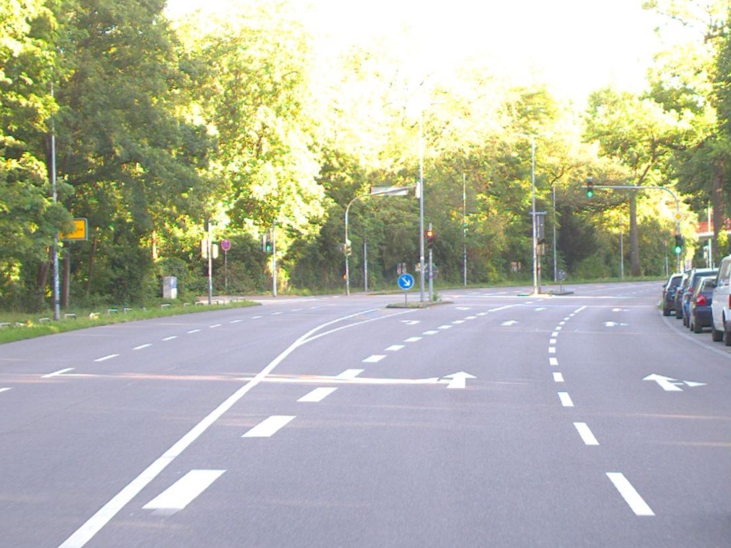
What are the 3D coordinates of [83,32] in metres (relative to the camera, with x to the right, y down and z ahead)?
(-8.94, -7.60, 73.39)

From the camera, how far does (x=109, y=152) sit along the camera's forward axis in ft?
258

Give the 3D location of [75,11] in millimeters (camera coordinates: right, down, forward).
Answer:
(-8854, -7977, 70765)

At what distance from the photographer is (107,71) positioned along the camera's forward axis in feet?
262

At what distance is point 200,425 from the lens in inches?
860

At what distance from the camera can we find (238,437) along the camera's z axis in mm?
20119

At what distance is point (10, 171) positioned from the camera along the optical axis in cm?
6971

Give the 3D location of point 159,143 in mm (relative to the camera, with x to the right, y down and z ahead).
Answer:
(-7080, -4445, 79395)

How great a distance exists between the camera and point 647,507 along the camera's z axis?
48.6 ft

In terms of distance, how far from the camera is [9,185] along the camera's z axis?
70.0m

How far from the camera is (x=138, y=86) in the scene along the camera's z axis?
263ft

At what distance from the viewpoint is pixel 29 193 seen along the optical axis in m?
68.2
